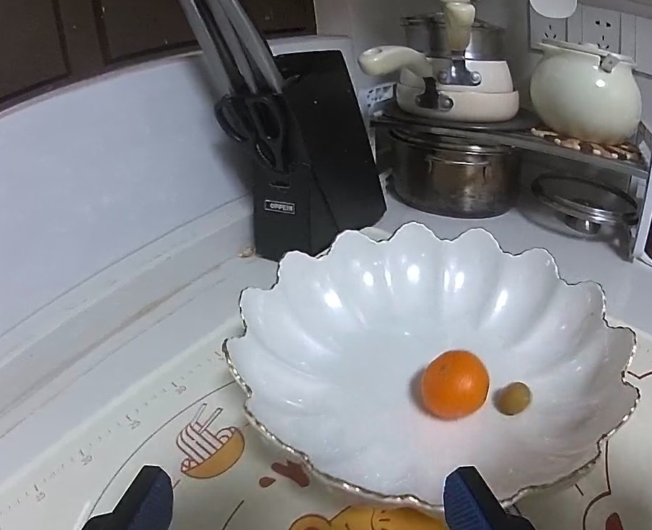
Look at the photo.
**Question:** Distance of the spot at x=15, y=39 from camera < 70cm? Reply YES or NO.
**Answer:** YES.

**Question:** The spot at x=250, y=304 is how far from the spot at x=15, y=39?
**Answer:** Roughly 37.0cm in a straight line.

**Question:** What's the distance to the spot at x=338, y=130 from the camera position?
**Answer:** It's 46.5cm away.

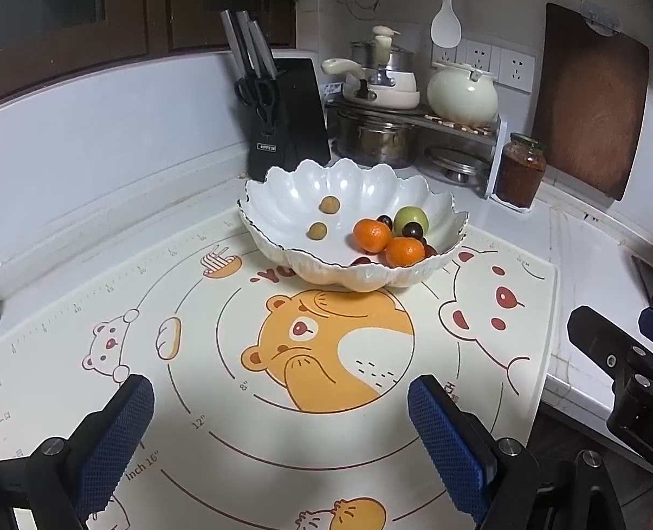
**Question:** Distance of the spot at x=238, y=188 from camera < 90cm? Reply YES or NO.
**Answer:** YES.

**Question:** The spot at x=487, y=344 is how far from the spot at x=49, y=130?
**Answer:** Roughly 59.2cm in a straight line.

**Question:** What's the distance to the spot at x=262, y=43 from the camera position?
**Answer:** It's 41.3cm away.

